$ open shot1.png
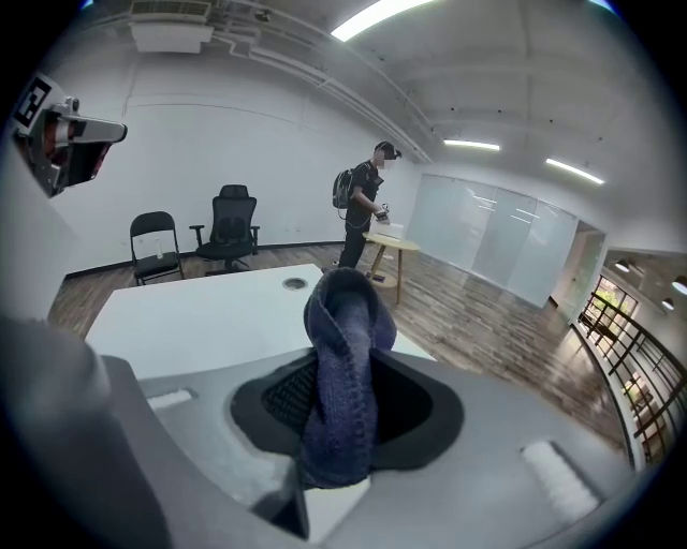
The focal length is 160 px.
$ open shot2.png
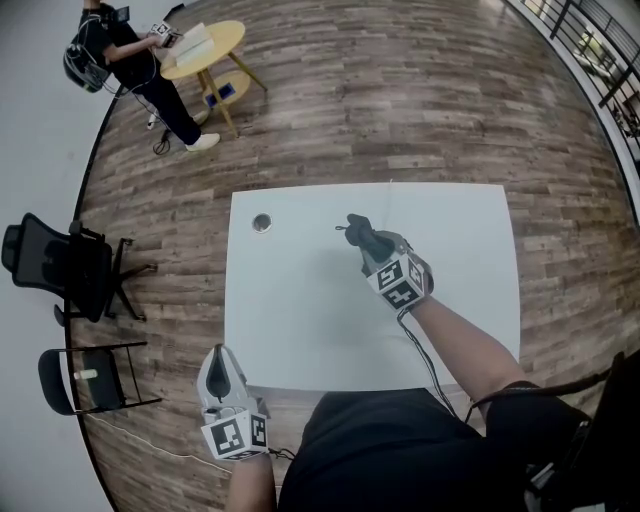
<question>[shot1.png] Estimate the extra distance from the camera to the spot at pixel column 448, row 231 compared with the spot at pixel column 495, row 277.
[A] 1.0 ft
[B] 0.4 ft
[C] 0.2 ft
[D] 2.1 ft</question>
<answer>D</answer>
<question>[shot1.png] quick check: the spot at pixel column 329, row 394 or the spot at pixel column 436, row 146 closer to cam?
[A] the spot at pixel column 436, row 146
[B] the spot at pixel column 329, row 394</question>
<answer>B</answer>
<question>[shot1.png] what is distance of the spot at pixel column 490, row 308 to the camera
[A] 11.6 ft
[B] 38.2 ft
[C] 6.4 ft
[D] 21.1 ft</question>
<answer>C</answer>
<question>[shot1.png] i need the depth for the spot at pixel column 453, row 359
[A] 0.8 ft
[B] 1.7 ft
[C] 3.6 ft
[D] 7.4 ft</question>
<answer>C</answer>
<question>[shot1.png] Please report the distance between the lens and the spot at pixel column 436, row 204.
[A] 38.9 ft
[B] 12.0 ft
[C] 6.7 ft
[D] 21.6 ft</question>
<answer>B</answer>
